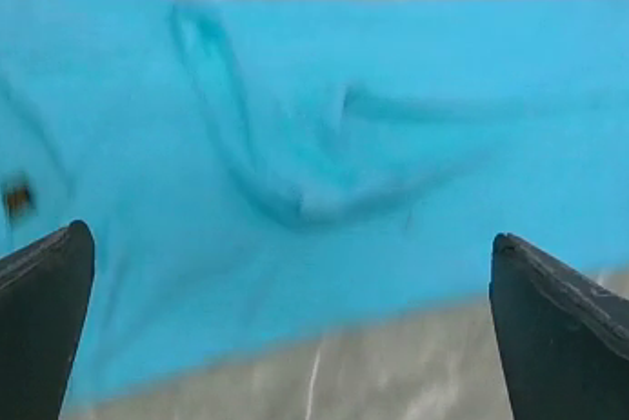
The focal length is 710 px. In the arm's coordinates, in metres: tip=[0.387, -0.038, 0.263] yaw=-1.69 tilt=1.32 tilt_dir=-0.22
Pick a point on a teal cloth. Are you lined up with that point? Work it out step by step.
Teal cloth: at (289, 166)
Where the gripper would land if lowered straight down: (138, 383)
Offset right in the picture ≈ 0.077 m
Offset up in the picture ≈ 0.132 m
Picture right, in the arm's axes = (cos(yaw), sin(yaw)) = (cos(-1.69), sin(-1.69)) = (-0.119, -0.993)
Picture up, in the arm's axes = (-sin(yaw), cos(yaw)) = (0.993, -0.119)
Move = offset right * picture right + offset up * picture up = 0.077 * (-0.119, -0.993) + 0.132 * (0.993, -0.119) = (0.122, -0.092) m
New position = tip + move = (0.387, -0.038) + (0.122, -0.092) = (0.509, -0.130) m
Distance to move = sqrt(0.122^2 + (-0.092)^2) = 0.153 m
Lined up (within 0.02 m)? 0.153 >= 0.02, so no
